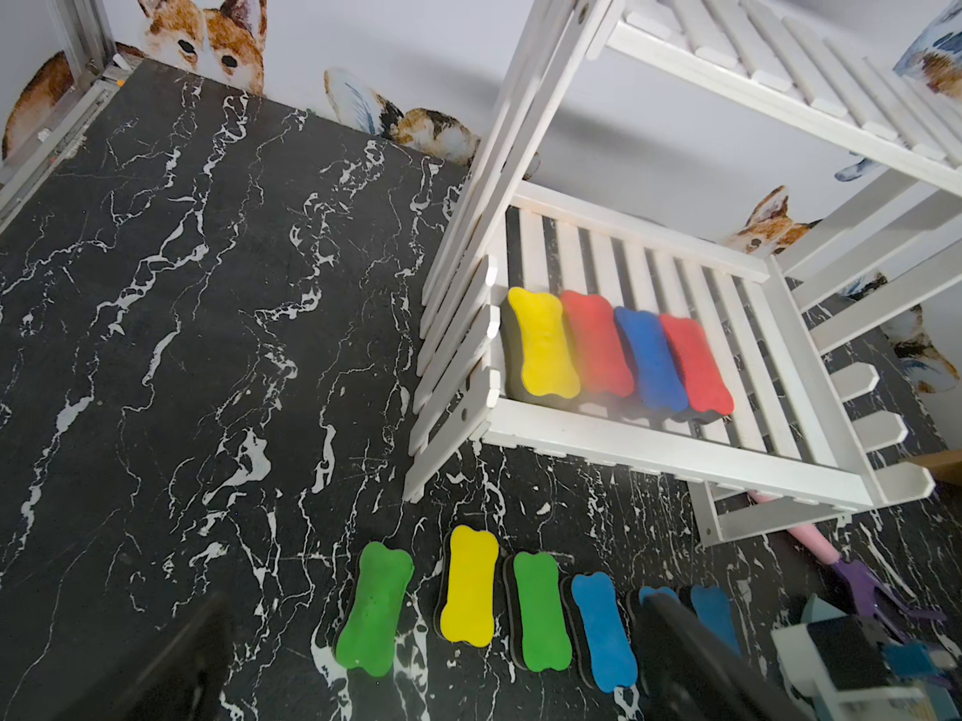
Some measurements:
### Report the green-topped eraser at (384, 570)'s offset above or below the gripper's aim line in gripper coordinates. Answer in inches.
down: 6.2 inches

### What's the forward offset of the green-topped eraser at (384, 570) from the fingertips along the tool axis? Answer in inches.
approx. 5.6 inches

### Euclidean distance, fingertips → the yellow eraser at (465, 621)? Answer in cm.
approx. 23.2 centimetres

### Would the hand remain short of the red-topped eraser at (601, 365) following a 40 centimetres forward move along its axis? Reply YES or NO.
NO

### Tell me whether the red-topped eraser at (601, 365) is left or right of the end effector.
right

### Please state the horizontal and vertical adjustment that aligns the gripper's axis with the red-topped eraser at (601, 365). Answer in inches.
right: 3.8 inches and down: 0.9 inches

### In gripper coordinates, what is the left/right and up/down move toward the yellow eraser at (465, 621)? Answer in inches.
right: 0.8 inches and down: 7.5 inches

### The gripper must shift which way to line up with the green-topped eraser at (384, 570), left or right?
left

